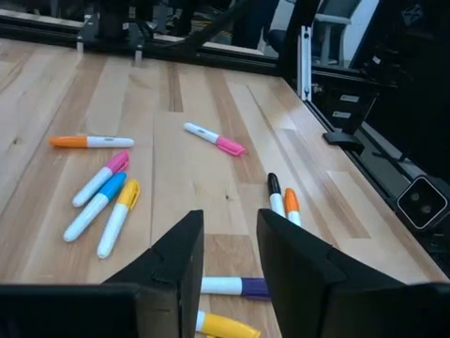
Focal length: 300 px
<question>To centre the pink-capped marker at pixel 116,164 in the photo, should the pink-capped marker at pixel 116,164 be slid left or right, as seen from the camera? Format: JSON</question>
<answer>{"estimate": "right"}</answer>
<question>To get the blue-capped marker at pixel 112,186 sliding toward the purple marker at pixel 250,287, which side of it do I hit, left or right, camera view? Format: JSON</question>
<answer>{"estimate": "left"}</answer>
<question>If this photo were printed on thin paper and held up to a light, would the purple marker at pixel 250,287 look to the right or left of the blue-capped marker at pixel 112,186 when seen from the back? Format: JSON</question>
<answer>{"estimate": "left"}</answer>
